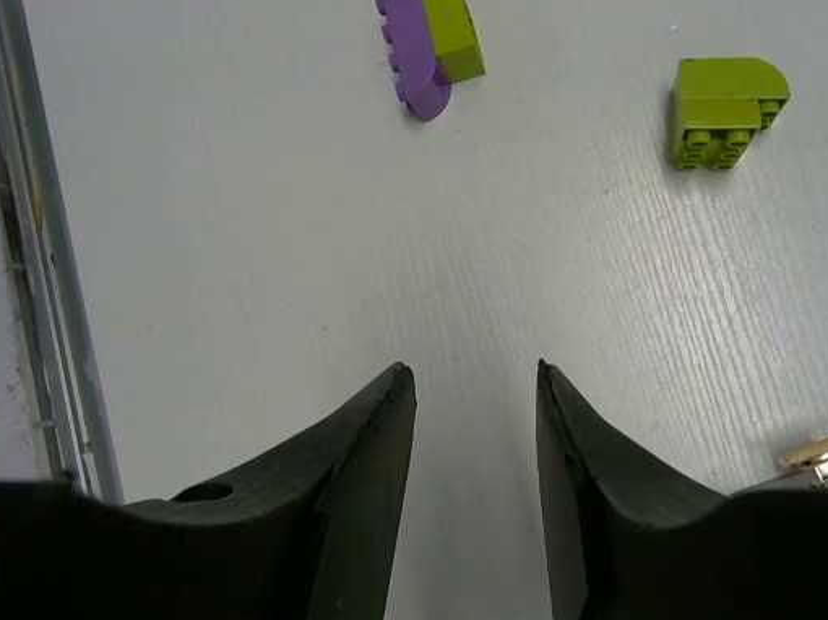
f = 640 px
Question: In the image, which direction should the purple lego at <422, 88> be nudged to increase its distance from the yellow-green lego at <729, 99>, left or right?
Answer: Left.

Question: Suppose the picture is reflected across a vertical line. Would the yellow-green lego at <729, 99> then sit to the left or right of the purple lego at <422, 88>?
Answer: Left.

